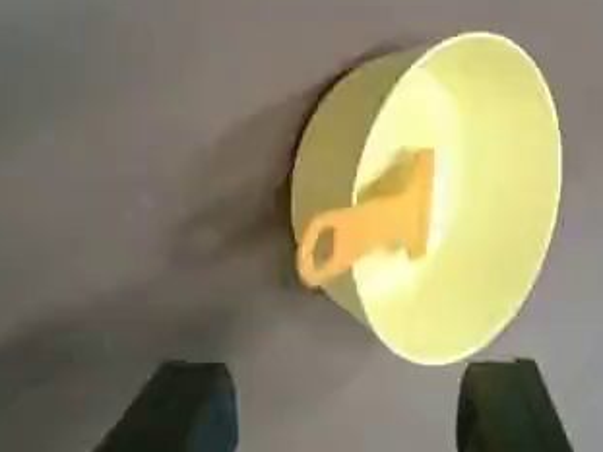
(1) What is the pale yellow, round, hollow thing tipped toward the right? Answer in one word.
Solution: Bowl
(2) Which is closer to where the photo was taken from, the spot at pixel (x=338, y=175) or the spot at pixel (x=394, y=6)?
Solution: The spot at pixel (x=338, y=175)
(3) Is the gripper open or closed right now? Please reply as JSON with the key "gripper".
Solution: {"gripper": "open"}
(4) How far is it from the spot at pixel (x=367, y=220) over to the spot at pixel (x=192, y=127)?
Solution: 6.1 cm
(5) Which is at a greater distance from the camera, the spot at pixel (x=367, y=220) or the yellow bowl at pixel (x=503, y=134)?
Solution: The yellow bowl
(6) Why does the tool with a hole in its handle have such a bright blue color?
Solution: The tool with a hole in its handle is actually orange, not blue.
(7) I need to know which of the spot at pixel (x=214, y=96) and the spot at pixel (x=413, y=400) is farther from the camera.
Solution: The spot at pixel (x=413, y=400)
